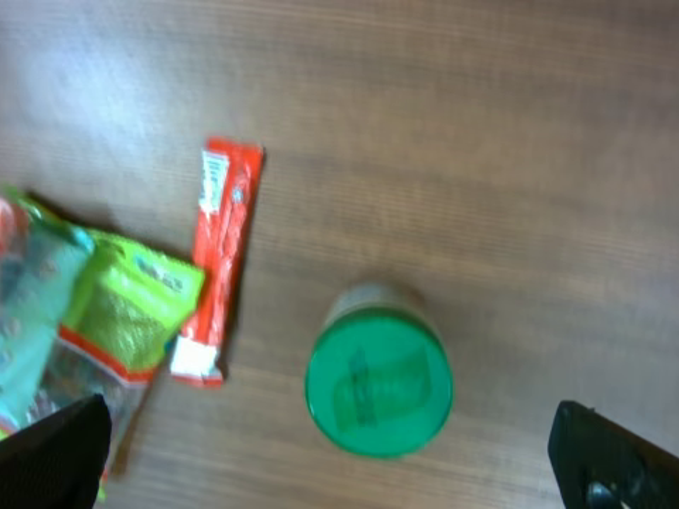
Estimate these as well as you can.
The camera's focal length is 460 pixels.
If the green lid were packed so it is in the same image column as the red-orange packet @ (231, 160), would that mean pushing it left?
Yes
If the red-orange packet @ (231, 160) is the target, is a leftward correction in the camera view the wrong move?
No
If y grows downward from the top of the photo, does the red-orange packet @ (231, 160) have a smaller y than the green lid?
Yes
